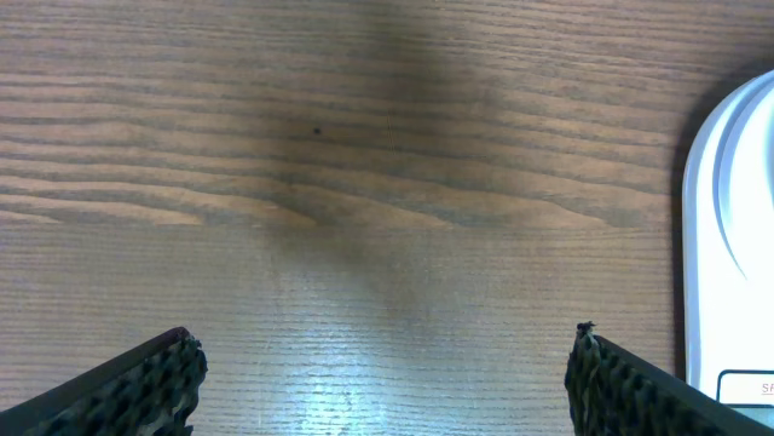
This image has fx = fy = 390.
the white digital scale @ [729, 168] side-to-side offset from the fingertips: right 17 cm
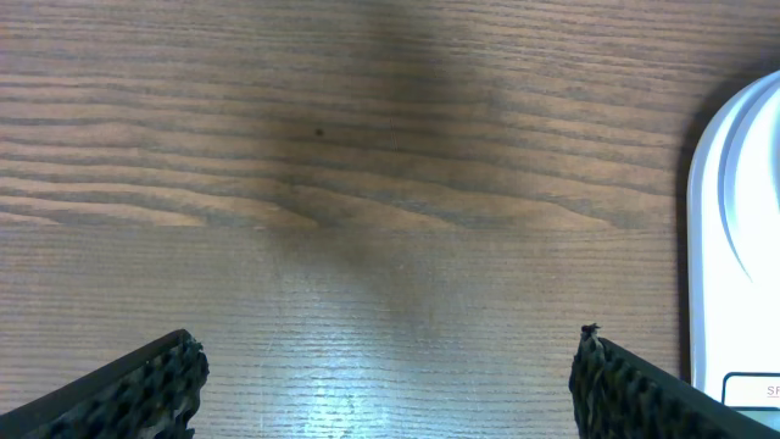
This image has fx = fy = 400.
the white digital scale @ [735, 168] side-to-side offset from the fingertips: right 17 cm
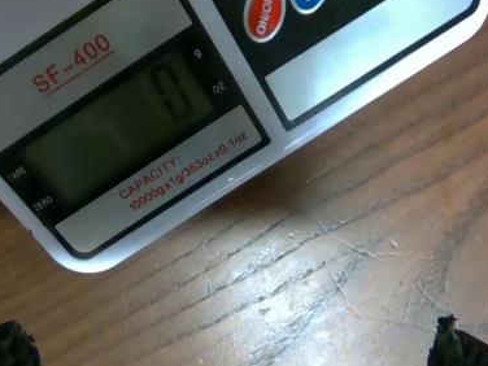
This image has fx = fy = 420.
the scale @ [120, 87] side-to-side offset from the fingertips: left 3 cm
